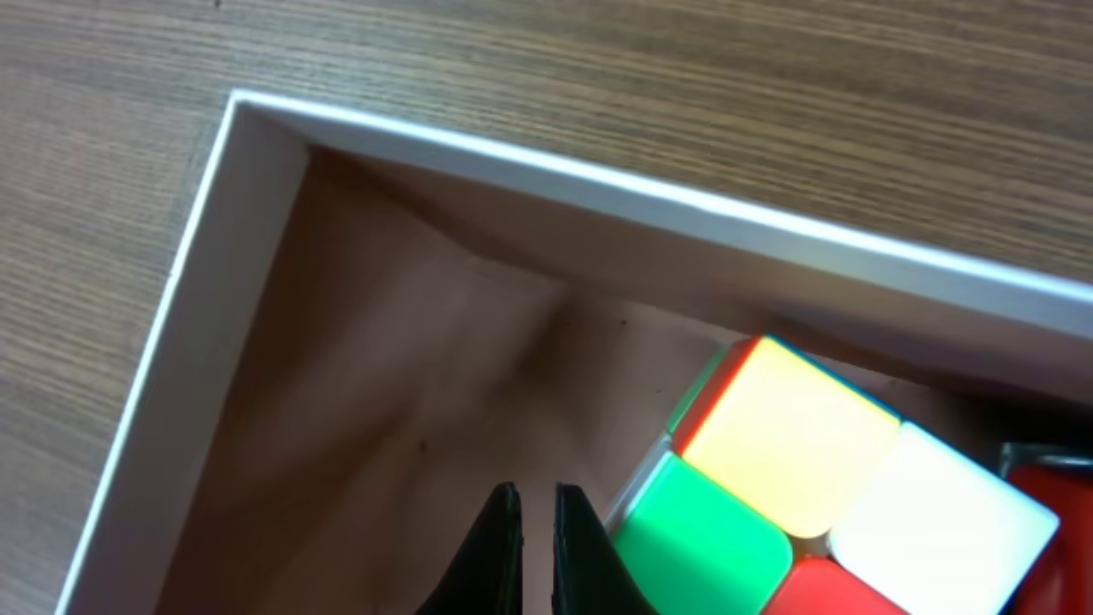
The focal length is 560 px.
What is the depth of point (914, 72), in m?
0.143
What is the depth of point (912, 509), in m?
0.091
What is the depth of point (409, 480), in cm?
15.2
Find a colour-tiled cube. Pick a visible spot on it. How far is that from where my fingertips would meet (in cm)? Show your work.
Where the fingertips would meet: at (540, 509), depth ≈ 9.5 cm
Colour-tiled cube: at (794, 429), depth ≈ 9.1 cm
Ahead = object depth − fingertip depth = 9.1 − 9.5 = -0.4 cm
Right of the fingertips ≈ 4.2 cm
Down from the fingertips ≈ -1.4 cm
Straight-line distance = √(ahead² + right² + down²) = √((-0.4)² + 4.2² + (-1.4)²) = 4.4 cm
